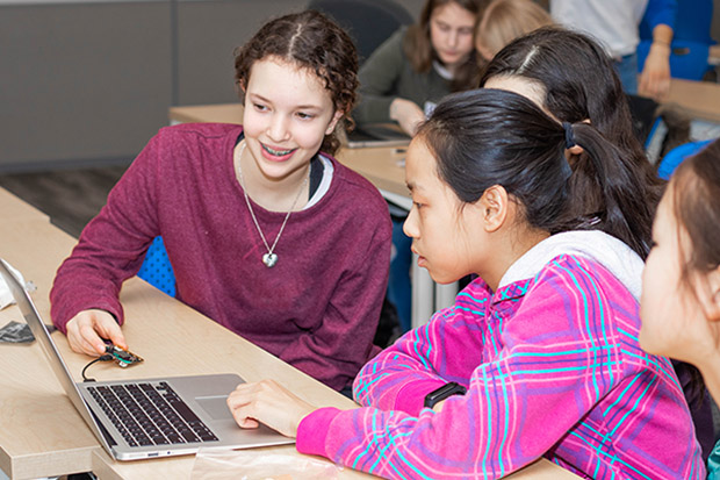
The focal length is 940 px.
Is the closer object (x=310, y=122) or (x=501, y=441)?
(x=501, y=441)

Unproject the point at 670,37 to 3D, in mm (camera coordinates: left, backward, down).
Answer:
(-1094, -3324, -712)

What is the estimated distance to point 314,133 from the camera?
1559 millimetres

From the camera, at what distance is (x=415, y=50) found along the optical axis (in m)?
3.19

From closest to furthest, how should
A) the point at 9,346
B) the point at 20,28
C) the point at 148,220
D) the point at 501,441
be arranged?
the point at 501,441 < the point at 9,346 < the point at 148,220 < the point at 20,28

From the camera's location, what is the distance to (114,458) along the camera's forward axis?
3.44 feet

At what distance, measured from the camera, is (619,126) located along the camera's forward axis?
159cm

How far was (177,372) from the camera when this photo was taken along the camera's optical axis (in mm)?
1312

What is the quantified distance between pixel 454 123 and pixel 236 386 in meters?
0.45

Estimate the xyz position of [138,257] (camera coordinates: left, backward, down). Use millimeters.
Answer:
(391, -1669, 31)

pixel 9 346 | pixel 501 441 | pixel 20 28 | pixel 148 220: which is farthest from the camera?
pixel 20 28

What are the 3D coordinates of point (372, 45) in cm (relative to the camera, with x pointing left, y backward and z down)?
(-5, -378, -78)

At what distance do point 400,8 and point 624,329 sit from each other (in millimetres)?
3001

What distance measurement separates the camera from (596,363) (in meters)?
1.02

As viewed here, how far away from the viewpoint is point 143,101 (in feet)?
16.7

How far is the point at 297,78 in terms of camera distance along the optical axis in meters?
1.53

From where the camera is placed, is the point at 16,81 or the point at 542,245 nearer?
the point at 542,245

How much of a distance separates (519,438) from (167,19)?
440cm

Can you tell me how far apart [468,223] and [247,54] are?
628 mm

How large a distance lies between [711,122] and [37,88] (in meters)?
3.29

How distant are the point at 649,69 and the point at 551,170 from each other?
2.28 meters

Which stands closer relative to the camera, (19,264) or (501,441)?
(501,441)

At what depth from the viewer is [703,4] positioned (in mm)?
5133
